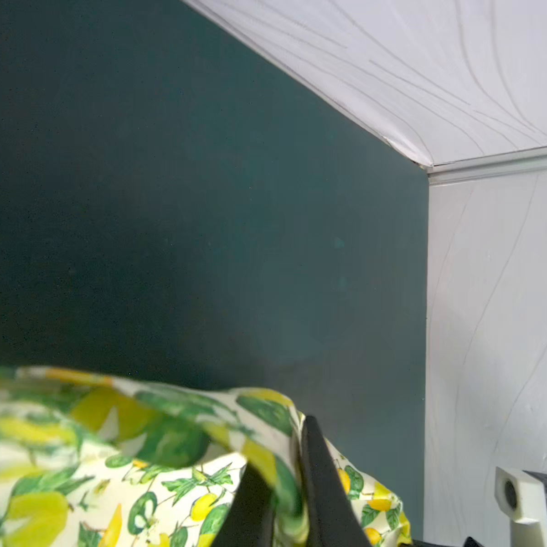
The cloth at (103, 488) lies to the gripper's left.
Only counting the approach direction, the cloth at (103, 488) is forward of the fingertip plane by 1.3 inches.
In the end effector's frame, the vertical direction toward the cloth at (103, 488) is down.
